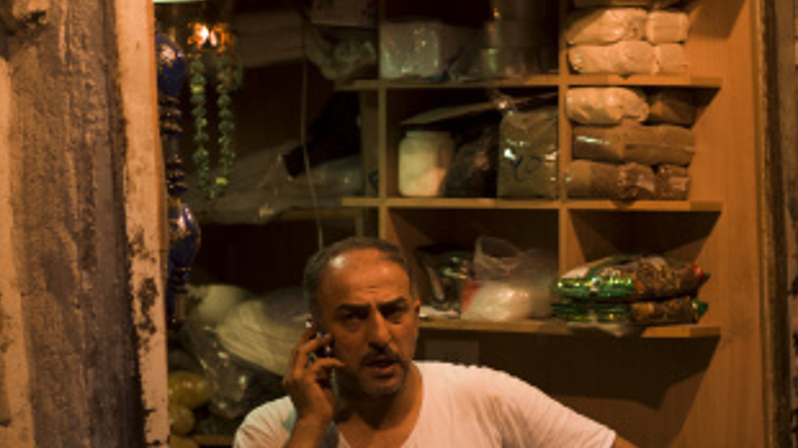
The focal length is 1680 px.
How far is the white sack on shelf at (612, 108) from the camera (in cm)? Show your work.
Edge pixels: (565, 106), (649, 106)
Physical size ~ 22.2 cm
Size in pixels = 649 - 565 = 84 px
Distance from the camera = focal length * physical size / size in pixels = 1680 * 22.2 / 84 = 444.0 cm
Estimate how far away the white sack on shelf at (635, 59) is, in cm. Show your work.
Edge pixels: (567, 57), (687, 57)
Physical size ~ 31.6 cm
Size in pixels = 687 - 567 = 120 px
Distance from the camera = focal length * physical size / size in pixels = 1680 * 31.6 / 120 = 442.4 cm
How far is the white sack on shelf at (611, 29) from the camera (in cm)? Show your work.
Edge pixels: (565, 29), (646, 24)
Physical size ~ 21.4 cm
Size in pixels = sqrt((646 - 565)**2 + (29 - 24)**2) = 81 px
Distance from the camera = focal length * physical size / size in pixels = 1680 * 21.4 / 81 = 443.9 cm
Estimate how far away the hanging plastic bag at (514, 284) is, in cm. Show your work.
Edge pixels: (463, 297), (551, 296)
Physical size ~ 25.1 cm
Size in pixels = sqrt((551 - 463)**2 + (297 - 296)**2) = 88 px
Distance from the camera = focal length * physical size / size in pixels = 1680 * 25.1 / 88 = 479.2 cm
